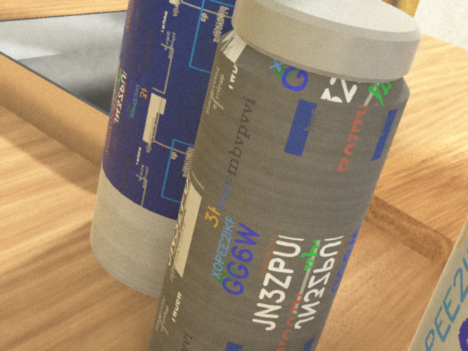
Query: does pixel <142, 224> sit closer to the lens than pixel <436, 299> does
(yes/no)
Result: no
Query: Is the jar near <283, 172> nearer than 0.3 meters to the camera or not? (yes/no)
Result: yes
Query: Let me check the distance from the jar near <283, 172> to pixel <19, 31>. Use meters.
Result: roughly 0.343 meters
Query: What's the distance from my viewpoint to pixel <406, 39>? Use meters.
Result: roughly 0.195 meters
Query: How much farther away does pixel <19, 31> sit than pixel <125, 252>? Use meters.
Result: roughly 0.187 meters
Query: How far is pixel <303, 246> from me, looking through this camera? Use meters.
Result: roughly 0.214 meters
